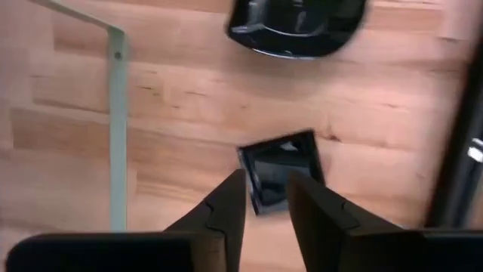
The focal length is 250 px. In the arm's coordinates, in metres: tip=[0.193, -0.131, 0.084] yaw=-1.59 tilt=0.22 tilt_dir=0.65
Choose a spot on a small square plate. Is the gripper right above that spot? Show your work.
Small square plate: at (283, 170)
Spot straight below the gripper: (275, 137)
Error right in the picture ≈ 0.008 m
Error up in the picture ≈ -0.028 m
Picture right, in the arm's axes = (cos(yaw), sin(yaw)) = (cos(-1.59), sin(-1.59)) = (-0.019, -1.000)
Picture up, in the arm's axes = (-sin(yaw), cos(yaw)) = (1.000, -0.019)
Move = error right × picture right + error up × picture up = 0.008 × (-0.019, -1.000) + (-0.028) × (1.000, -0.019) = (-0.028, -0.007) m
Goal = tip + move = (0.193, -0.131) + (-0.028, -0.007) = (0.165, -0.138) m
Length of the move = √((-0.028)² + (-0.007)²) = 0.029 m
Lined up (within 0.02 m)? 0.029 ≥ 0.02, so no
